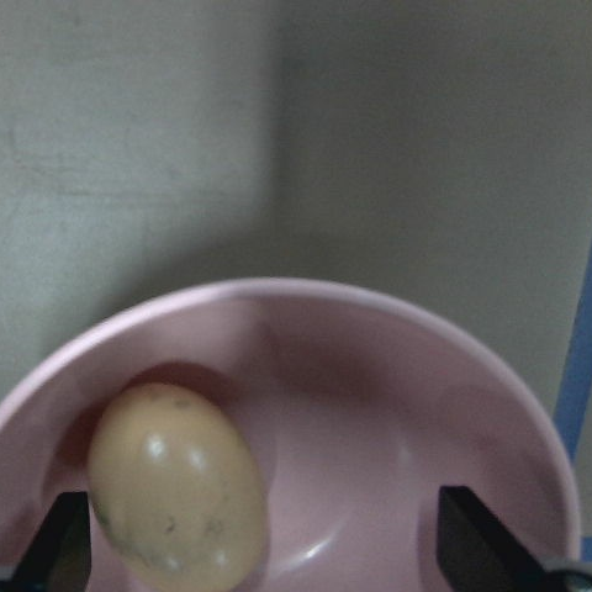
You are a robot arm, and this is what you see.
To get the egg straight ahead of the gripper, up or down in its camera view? Up.
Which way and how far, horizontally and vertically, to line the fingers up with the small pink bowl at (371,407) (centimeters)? 3.1 centimetres to the right; 2.8 centimetres up.
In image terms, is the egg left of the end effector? Yes.
